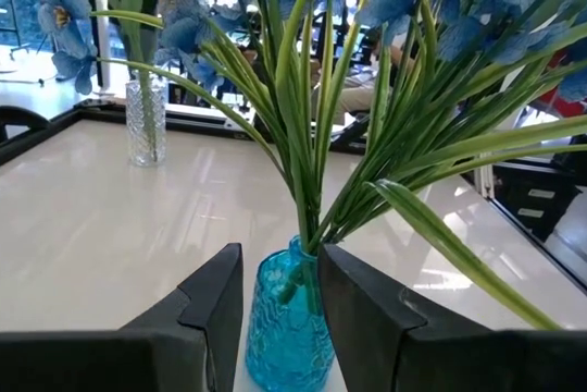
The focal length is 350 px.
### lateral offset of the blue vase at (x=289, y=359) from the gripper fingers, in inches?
right 0.7 inches

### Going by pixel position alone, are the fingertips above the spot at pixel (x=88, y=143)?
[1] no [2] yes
1

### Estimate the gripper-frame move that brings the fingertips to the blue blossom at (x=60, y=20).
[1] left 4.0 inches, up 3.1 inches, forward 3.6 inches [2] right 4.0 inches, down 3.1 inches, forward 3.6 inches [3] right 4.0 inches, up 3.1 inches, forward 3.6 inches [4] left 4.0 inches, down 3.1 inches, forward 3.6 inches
1

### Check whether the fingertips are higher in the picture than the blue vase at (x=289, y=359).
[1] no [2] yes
2

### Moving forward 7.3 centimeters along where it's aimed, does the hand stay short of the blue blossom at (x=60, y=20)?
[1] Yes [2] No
1

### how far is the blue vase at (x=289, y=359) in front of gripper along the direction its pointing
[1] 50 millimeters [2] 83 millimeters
2

